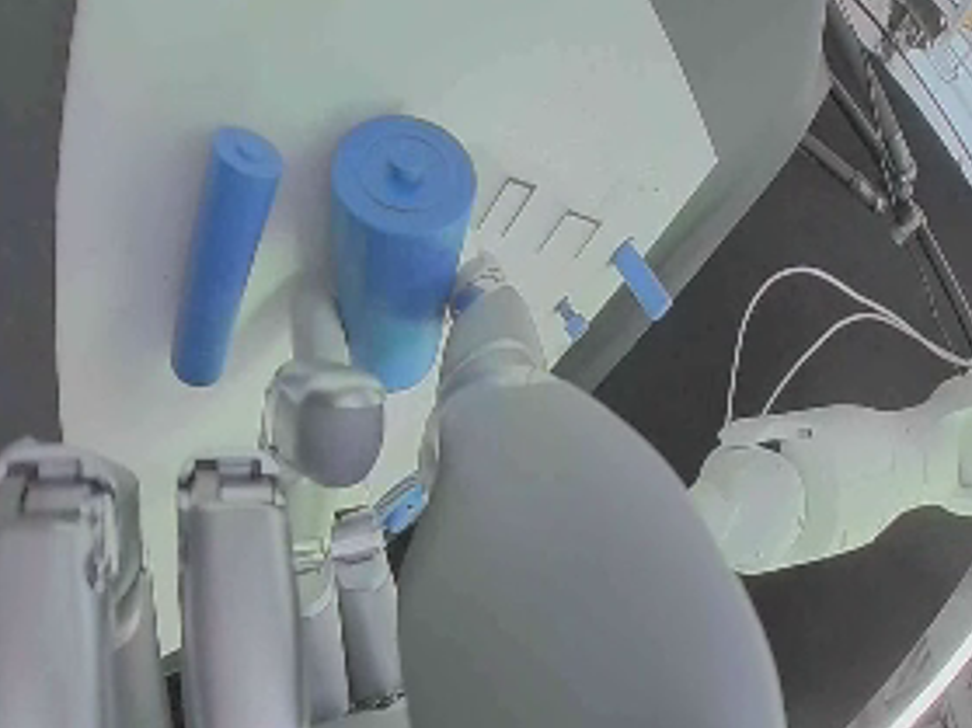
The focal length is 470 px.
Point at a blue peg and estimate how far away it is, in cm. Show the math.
Location: (224, 259)
Opposite edges: (199, 383), (251, 134)
Span in the image = √((251 - 199)² + (383 - 134)²) = 254 px
True span ≈ 5.1 cm
Distance = focal length · true span / span in the image = 470 · 5.1 / 254 = 9.4 cm
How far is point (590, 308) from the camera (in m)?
0.341
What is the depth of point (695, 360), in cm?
67.8
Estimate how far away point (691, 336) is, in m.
0.677
